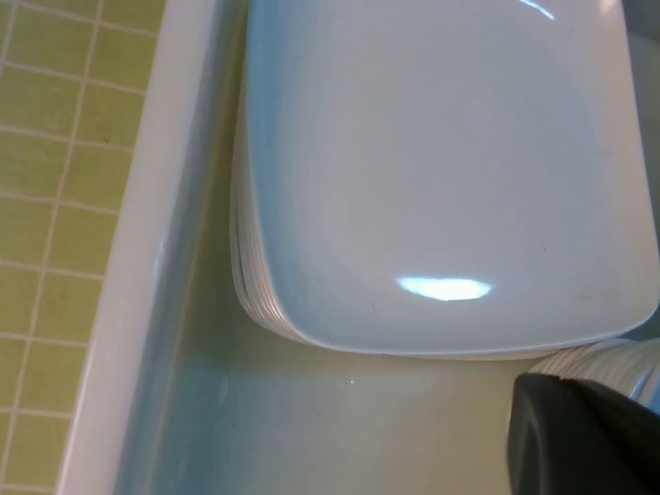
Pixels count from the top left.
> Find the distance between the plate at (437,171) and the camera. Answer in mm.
350 mm
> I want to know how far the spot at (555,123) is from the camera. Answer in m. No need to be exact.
0.37 m
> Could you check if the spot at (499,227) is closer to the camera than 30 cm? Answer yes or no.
No
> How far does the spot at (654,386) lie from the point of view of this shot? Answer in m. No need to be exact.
0.28 m
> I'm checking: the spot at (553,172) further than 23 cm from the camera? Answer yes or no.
Yes
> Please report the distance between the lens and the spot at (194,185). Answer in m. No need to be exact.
0.26 m
